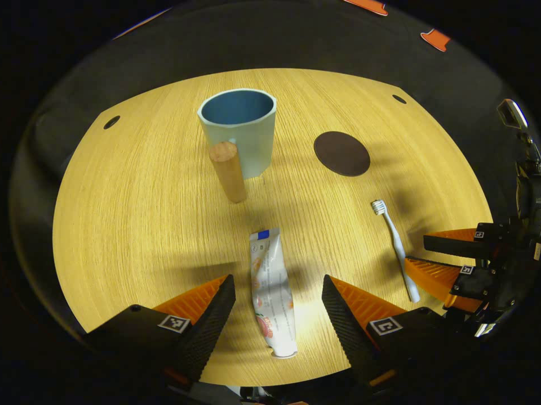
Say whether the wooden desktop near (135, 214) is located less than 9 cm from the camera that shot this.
Nope
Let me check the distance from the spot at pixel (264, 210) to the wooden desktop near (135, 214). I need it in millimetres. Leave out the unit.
201
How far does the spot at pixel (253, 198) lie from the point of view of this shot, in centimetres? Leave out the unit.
23.3
